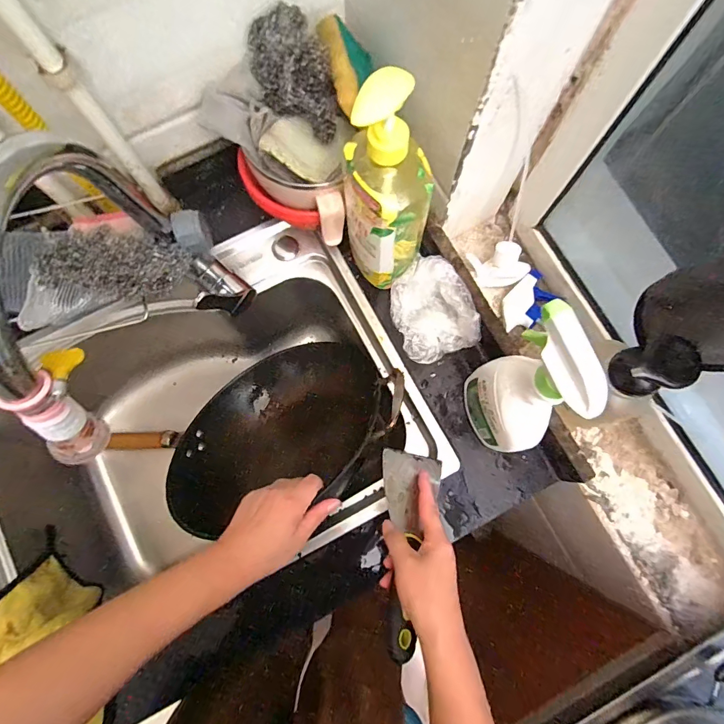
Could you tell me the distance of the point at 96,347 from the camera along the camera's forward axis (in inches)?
26.10

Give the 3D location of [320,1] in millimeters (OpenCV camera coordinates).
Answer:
(-45, -399, 458)

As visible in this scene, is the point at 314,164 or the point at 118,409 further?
the point at 118,409

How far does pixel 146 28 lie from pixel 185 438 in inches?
19.99

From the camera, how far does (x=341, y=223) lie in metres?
0.511

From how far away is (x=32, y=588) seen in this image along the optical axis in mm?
487

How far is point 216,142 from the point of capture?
21.58 inches

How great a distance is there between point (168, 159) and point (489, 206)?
0.433 m

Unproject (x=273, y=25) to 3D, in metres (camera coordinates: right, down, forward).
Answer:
(-0.090, -0.345, 0.424)

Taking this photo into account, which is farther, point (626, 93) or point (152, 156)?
point (152, 156)

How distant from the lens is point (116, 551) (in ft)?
1.984

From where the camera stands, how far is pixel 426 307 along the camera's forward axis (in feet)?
1.773

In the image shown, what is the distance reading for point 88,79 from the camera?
416 mm

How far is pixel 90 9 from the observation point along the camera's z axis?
14.49 inches

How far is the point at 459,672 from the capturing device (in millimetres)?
317

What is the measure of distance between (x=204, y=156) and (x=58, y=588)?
0.598 m

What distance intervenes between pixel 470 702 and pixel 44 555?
0.567 m

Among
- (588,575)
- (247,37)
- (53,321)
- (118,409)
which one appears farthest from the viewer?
(118,409)

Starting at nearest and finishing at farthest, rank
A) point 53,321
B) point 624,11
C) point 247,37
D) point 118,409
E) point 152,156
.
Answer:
1. point 624,11
2. point 53,321
3. point 247,37
4. point 152,156
5. point 118,409

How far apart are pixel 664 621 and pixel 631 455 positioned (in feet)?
0.635

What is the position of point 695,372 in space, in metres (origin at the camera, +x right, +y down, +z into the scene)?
(0.270, 0.009, 0.324)

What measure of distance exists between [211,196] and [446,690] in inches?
24.86

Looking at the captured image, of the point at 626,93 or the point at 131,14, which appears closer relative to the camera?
the point at 626,93
